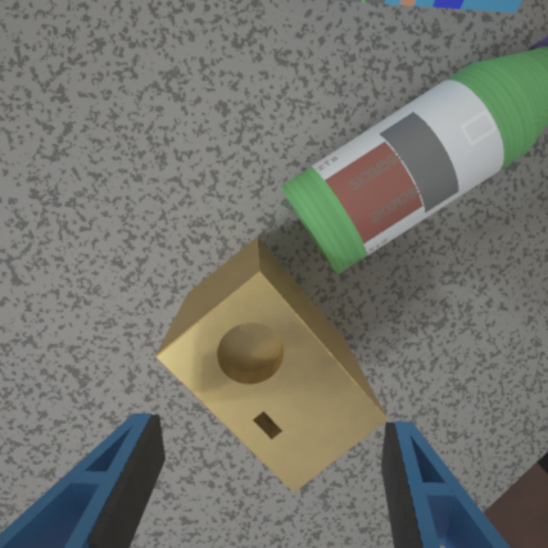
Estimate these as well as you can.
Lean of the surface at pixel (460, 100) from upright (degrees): 50°
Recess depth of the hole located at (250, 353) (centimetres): 0.9 centimeters
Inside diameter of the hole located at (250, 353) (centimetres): 2.2 centimeters
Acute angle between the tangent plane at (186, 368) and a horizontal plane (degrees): 0°
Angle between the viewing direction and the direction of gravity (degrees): 14°
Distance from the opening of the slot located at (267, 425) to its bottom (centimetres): 0.9 centimeters
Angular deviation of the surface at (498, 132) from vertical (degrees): 81°
